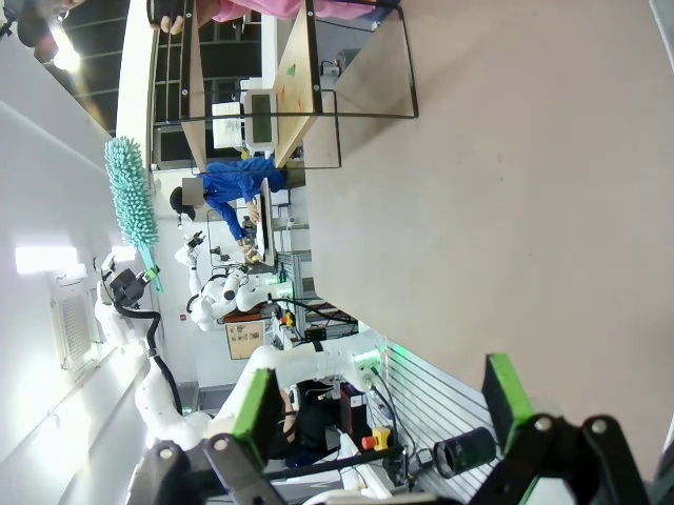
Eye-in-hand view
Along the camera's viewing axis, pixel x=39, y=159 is 2.313 m out.
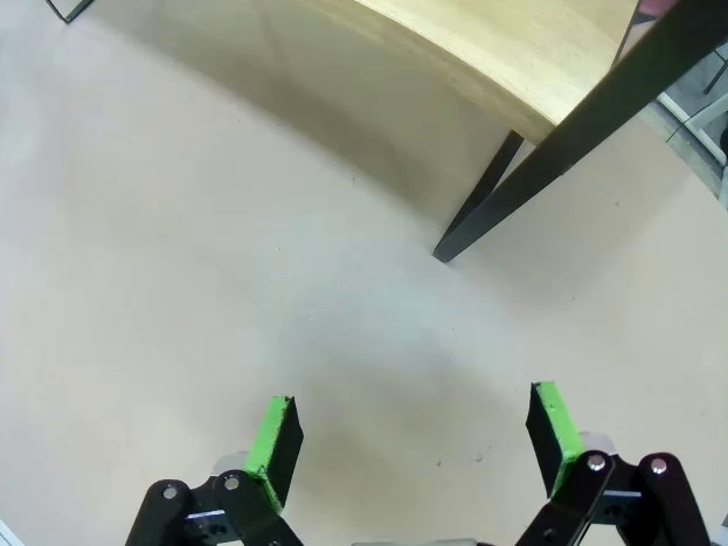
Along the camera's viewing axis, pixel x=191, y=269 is 0.238 m out.
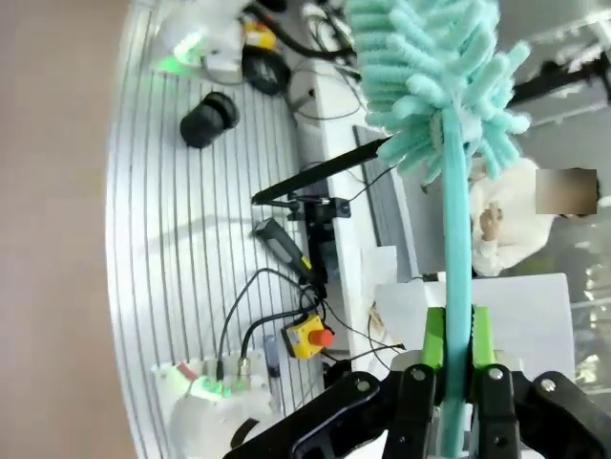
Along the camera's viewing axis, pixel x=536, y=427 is 0.084 m out.
